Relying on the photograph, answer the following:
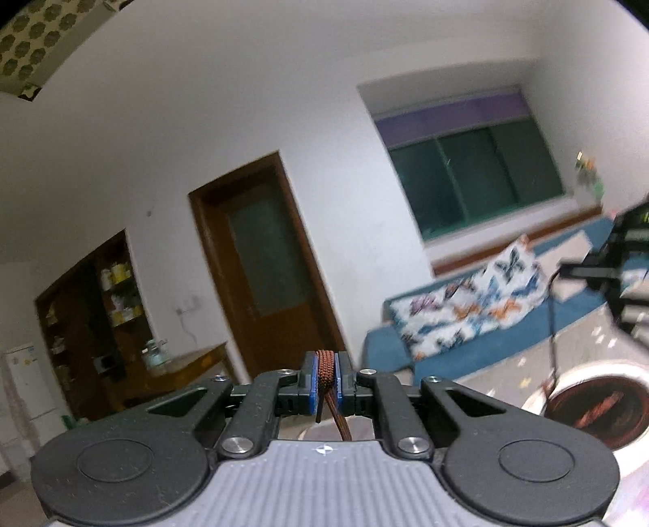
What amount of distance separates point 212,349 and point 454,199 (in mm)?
2579

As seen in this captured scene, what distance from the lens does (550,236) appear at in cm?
204.0

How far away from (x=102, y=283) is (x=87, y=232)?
2.027 feet

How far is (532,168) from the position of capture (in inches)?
99.55

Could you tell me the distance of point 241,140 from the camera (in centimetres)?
222.2

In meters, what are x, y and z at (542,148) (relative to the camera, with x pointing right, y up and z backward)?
(2.433, 1.541, -2.476)

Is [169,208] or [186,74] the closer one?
[186,74]

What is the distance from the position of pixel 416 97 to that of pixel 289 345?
267.7 centimetres

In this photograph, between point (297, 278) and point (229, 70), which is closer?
point (229, 70)

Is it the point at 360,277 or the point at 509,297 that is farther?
the point at 360,277

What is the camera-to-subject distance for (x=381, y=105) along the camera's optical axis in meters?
2.50

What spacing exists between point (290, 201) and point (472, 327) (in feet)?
5.13

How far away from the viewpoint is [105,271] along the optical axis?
2519mm

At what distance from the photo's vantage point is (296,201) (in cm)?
221.3

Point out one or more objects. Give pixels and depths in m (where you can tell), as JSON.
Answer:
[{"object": "wooden table", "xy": [194, 360], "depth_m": 1.839}, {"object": "wide window", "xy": [473, 177]}, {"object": "white fridge", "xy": [23, 389]}, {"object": "butterfly-print cushion", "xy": [473, 299], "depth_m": 1.832}, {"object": "recessed shelf", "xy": [106, 299], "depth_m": 2.562}, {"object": "brown wooden door", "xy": [263, 260], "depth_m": 2.550}]

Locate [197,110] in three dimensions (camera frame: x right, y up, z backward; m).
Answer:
(-1.059, 1.445, -2.018)

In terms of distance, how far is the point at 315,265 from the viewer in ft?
7.28

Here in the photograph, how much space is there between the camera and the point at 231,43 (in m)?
1.44
